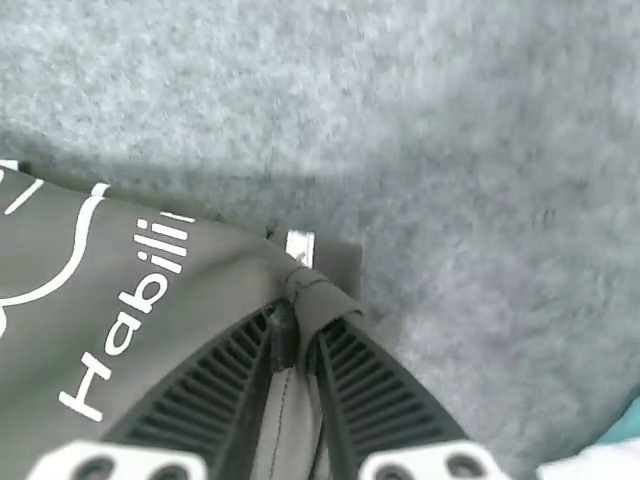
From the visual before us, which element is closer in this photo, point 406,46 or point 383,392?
point 383,392

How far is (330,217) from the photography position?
18.1 centimetres

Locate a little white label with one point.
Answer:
[300, 243]

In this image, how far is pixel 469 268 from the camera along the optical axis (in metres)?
0.18

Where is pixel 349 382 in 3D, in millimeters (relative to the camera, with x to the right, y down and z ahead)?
(4, 32, 101)

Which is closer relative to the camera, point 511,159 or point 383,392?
point 383,392

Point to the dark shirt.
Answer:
(141, 319)

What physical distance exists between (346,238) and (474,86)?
3.02 inches

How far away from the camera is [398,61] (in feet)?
0.57

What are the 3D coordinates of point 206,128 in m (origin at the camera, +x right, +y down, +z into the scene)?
(-0.048, -0.044, 0.177)

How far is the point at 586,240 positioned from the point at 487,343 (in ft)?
0.19

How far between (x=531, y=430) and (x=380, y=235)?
10.5 centimetres

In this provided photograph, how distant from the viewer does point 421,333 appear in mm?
187

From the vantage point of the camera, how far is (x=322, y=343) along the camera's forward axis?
115 mm

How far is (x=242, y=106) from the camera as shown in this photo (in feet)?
0.58

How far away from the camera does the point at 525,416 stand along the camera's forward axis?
190 millimetres

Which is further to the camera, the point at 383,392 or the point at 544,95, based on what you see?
the point at 544,95

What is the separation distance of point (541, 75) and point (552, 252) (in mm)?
69

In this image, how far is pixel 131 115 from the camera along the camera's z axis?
17.7 centimetres
